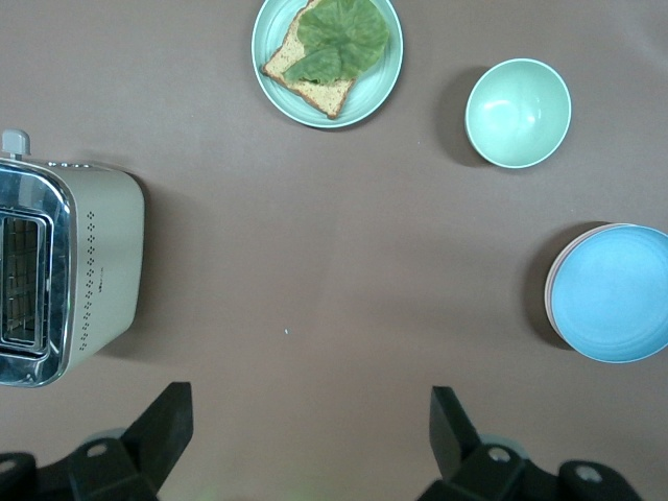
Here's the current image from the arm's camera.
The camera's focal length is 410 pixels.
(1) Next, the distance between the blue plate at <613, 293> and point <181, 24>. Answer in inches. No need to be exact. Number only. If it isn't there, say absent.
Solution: 28
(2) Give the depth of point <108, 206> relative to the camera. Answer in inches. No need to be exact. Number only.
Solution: 19
